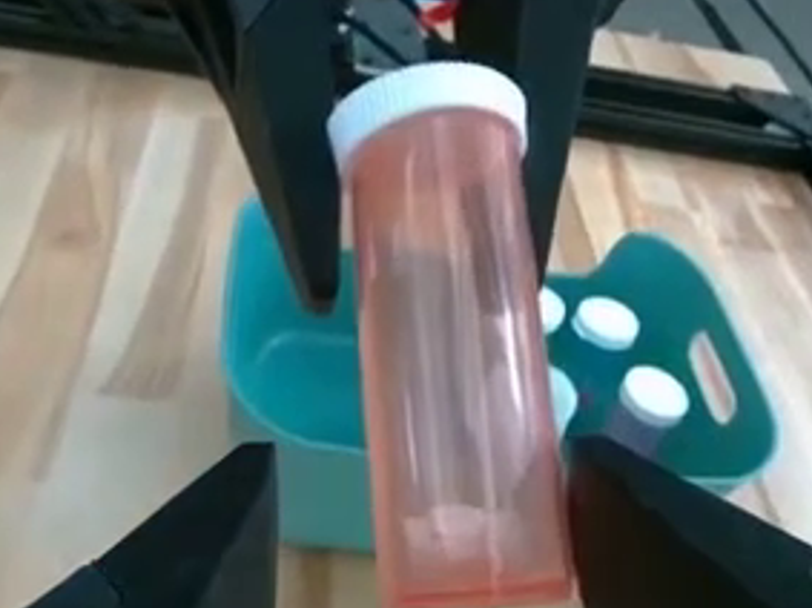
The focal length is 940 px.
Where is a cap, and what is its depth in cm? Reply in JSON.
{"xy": [655, 397], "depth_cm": 35.9}
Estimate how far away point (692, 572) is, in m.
0.081
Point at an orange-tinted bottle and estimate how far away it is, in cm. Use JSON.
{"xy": [426, 133], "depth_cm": 11.1}
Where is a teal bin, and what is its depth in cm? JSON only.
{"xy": [291, 351], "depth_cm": 42.6}
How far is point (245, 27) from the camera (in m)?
0.121
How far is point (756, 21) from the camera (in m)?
2.999
